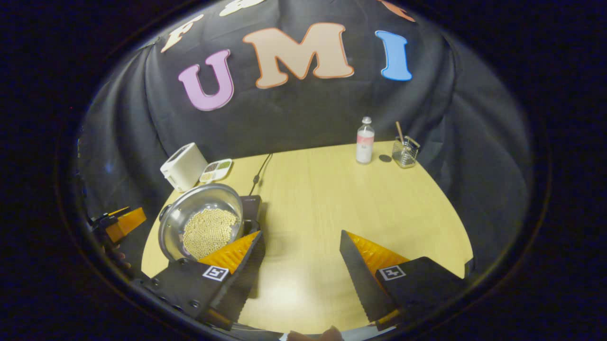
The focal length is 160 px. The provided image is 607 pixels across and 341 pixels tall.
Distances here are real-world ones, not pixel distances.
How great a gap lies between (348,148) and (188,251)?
0.74 metres

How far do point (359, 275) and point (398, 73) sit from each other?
734 millimetres

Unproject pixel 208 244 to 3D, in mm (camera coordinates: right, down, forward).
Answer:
(-232, 194, 279)

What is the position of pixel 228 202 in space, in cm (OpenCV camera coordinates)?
(-21.0, 9.1, 37.8)

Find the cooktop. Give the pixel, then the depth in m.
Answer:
[251,206], 0.387 m

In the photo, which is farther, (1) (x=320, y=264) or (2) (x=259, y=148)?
(2) (x=259, y=148)

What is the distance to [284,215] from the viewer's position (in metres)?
0.41

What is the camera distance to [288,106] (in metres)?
0.54

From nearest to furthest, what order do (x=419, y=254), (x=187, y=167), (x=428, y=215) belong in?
(x=419, y=254)
(x=428, y=215)
(x=187, y=167)

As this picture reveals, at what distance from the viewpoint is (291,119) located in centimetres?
58.2

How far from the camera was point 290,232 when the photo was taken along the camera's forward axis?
1.207 ft

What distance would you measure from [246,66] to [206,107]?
0.841ft

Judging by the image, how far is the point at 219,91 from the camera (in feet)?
1.48

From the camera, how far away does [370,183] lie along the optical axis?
1.556 feet

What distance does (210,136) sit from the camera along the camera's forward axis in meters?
0.59

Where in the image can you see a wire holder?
(405, 151)

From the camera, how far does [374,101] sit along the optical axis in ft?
1.71

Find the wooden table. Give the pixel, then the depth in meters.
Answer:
[360,208], 0.398 meters

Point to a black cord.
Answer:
[256, 179]

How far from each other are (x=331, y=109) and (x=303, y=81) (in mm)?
173

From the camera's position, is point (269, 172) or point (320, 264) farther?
point (269, 172)

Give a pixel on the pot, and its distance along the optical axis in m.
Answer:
[189,213], 0.348 m

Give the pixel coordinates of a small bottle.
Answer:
[364, 140]
